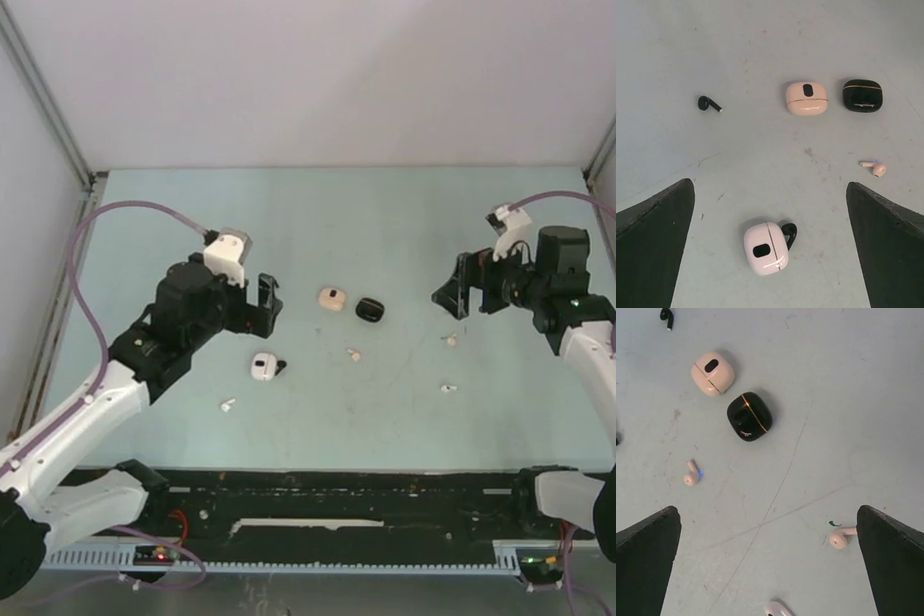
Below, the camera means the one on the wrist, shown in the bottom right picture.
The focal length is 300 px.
Question: left or right of the jaws: the white earbud at pixel (778, 611)
Answer: right

Question: Q: how far are the fingertips from the beige earbud at pixel (691, 475)?
Answer: roughly 8.8 in

Question: What's the approach-axis offset to the white earbud at pixel (778, 611) from the fingertips?
Answer: roughly 0.2 in

